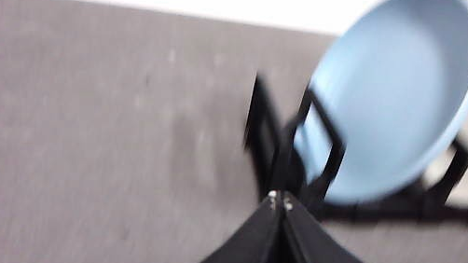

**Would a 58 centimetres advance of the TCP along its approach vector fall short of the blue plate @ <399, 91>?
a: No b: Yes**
a

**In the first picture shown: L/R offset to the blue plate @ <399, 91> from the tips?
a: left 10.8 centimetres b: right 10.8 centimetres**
b

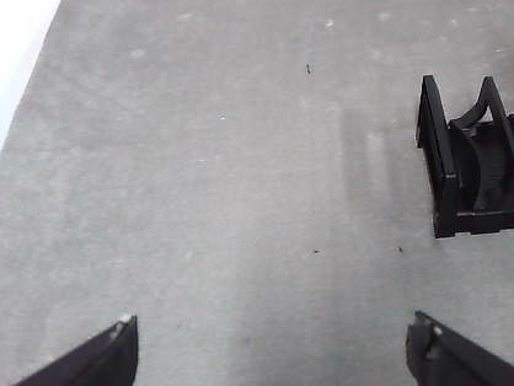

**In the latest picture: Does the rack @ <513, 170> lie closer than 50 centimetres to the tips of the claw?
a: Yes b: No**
a

